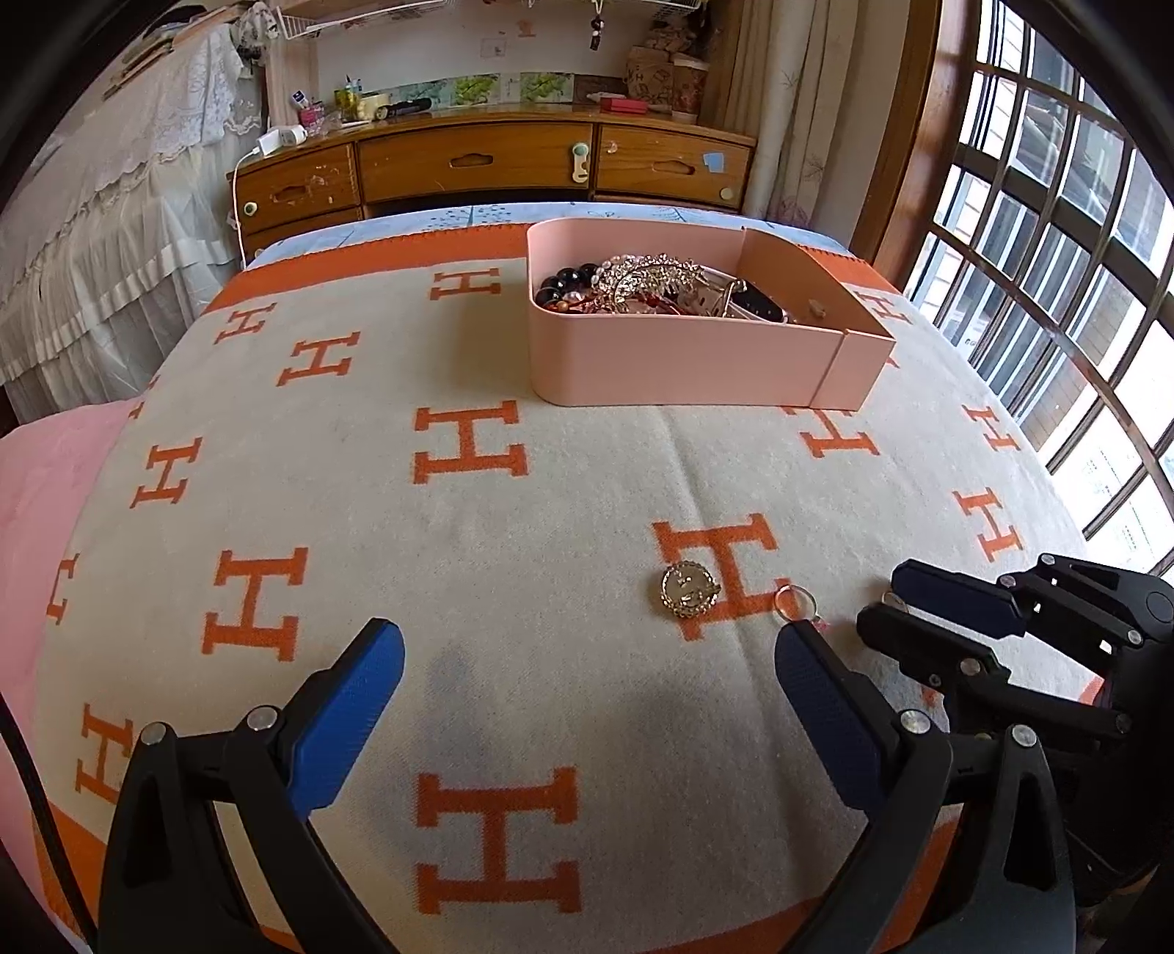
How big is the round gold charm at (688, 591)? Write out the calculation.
Real size ≈ 1.9 cm
Edge pixels: (668, 566), (705, 611)
Apparent size = √((705 - 668)² + (611 - 566)²) = 58 px
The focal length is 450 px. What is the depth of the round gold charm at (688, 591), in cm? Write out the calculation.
Depth = focal length × real size / apparent size = 450 × 1.9 / 58 = 14.7 cm
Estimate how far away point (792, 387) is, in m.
0.198
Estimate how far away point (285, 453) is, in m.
0.171
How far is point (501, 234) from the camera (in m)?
0.320
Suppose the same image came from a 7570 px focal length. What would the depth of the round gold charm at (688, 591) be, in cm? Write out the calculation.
Depth = focal length × real size / apparent size = 7570 × 1.9 / 58 = 248.0 cm
